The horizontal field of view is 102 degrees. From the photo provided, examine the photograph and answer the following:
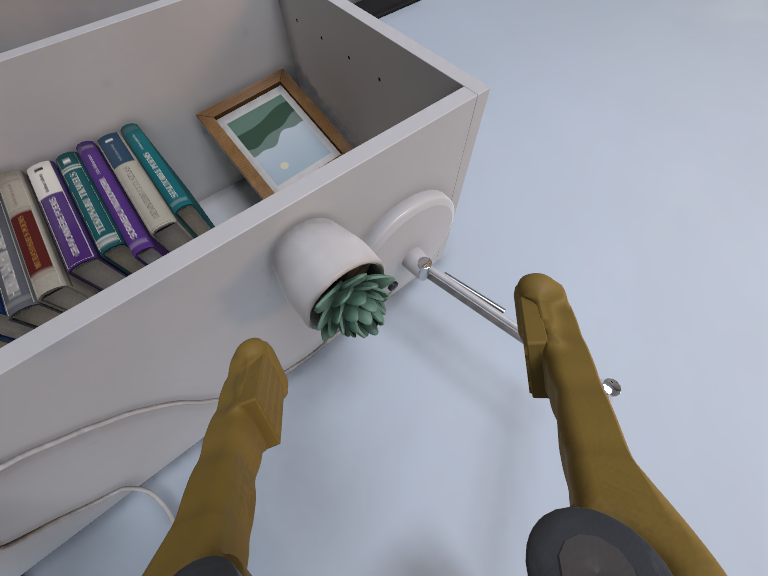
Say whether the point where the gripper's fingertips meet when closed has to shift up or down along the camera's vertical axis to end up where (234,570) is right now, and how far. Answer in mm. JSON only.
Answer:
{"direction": "down", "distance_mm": 30}

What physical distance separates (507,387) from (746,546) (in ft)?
1.056

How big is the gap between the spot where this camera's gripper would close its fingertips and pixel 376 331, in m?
0.123

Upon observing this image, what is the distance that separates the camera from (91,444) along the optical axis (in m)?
0.285

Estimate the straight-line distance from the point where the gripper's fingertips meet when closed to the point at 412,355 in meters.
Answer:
0.379

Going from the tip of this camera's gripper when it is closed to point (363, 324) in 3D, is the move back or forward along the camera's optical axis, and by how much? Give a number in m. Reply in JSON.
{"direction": "forward", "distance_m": 0.124}

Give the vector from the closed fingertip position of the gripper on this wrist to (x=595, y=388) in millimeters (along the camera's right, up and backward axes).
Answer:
(45, -3, 62)

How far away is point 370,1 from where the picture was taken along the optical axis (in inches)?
39.24

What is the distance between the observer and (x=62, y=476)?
0.954 feet

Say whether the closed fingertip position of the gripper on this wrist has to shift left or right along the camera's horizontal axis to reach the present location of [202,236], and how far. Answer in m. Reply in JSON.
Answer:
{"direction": "left", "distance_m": 0.134}

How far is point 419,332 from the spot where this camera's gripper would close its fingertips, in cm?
39.0

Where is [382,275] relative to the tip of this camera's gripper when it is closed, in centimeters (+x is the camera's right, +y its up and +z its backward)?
(-0.5, 3.0, -11.8)

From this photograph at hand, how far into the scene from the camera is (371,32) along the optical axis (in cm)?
35.4

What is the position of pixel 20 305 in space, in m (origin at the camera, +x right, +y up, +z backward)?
(-0.376, -0.018, -0.324)

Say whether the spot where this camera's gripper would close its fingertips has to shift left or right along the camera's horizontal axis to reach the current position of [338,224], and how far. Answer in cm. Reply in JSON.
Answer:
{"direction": "left", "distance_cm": 4.6}

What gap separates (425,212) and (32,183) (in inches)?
19.91

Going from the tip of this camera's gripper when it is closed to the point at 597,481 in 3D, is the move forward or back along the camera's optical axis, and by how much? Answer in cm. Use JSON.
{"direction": "back", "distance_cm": 8.0}

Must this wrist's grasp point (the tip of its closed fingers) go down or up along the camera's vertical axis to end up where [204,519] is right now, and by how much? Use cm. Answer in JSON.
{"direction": "down", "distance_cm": 3.0}

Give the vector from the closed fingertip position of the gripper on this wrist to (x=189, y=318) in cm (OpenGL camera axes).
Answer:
(-16.0, -0.5, -11.8)

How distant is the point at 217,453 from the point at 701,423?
2.087 feet
